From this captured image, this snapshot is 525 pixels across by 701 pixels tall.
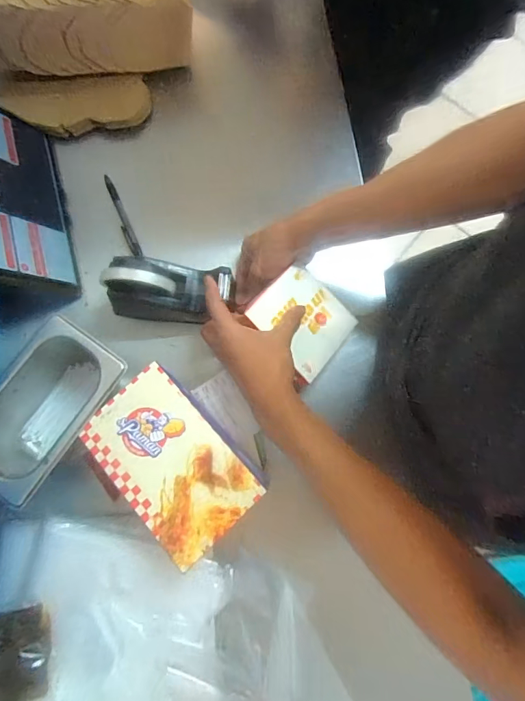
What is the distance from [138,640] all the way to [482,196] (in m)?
0.550

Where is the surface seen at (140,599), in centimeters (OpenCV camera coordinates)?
(-13.2, 26.4, 49.2)

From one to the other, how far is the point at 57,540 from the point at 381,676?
39.1 cm

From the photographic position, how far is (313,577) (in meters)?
0.541

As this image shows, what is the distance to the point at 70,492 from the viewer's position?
0.573 meters

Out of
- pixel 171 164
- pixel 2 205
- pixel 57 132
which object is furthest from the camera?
pixel 171 164

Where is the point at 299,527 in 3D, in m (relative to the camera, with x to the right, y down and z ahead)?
(0.042, 0.206, 0.549)

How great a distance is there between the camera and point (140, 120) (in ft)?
2.064

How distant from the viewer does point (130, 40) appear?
583mm

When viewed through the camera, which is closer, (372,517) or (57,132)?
(372,517)

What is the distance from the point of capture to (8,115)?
0.547 m

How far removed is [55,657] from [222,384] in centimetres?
32.8

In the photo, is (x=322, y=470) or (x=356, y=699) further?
(x=356, y=699)

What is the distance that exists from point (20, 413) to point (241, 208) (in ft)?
1.572

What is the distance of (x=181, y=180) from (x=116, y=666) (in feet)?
2.169

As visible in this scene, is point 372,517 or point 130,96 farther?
point 130,96

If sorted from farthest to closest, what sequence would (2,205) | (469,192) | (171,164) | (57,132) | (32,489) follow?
(171,164), (57,132), (2,205), (32,489), (469,192)

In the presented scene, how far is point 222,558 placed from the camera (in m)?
0.504

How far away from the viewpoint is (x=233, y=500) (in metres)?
0.450

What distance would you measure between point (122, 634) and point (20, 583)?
12.1cm

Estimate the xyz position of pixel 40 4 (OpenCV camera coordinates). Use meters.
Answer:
(-0.280, -0.437, 0.509)

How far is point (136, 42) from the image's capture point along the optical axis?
1.931 ft

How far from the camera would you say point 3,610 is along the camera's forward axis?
0.470 metres
